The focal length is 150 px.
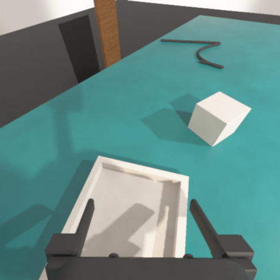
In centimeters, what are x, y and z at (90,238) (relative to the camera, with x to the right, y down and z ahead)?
(-4.2, 8.3, 12.3)

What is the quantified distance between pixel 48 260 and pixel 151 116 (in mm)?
186

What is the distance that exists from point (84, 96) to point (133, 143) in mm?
134

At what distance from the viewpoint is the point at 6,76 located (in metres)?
1.88

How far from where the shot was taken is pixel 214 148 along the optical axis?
186mm

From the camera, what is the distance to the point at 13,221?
5.19 inches

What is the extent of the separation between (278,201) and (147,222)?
0.402 feet

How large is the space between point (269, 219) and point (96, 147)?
0.18 m

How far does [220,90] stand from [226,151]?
0.12 meters

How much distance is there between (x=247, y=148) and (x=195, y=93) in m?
0.11

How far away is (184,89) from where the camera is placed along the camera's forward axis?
0.860ft

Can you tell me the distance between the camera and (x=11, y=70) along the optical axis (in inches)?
77.77

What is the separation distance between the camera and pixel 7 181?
15.6 cm

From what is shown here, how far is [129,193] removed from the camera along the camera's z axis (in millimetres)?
148

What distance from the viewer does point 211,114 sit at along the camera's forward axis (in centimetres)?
16.6

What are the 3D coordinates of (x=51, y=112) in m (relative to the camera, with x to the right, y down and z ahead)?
(-0.139, -0.043, 0.226)

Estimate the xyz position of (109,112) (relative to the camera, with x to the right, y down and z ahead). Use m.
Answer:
(-0.047, -0.041, 0.225)

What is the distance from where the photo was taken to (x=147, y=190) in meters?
0.15
